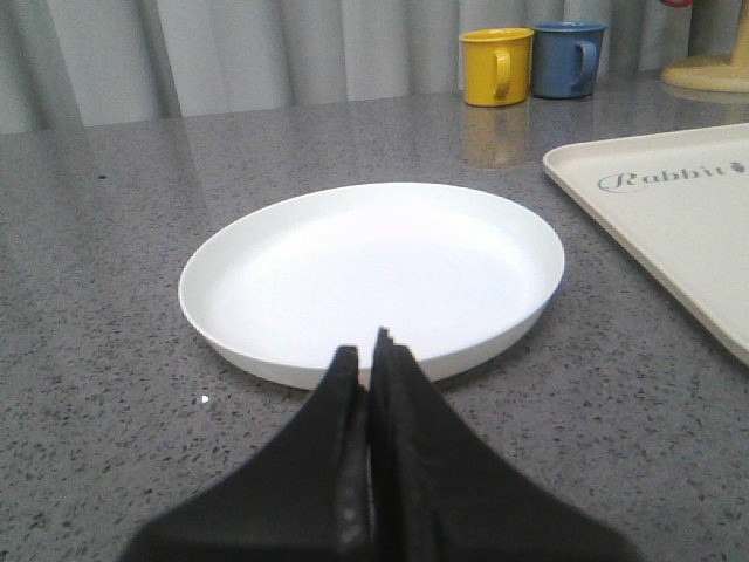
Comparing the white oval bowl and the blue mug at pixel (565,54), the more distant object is the blue mug.
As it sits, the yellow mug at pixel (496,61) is 66 millimeters tall.
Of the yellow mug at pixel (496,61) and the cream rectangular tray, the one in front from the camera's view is the cream rectangular tray.
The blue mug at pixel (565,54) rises 67 millimeters from the countertop.
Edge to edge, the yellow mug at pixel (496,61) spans 66 millimeters.
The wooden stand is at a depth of 587 millimeters.
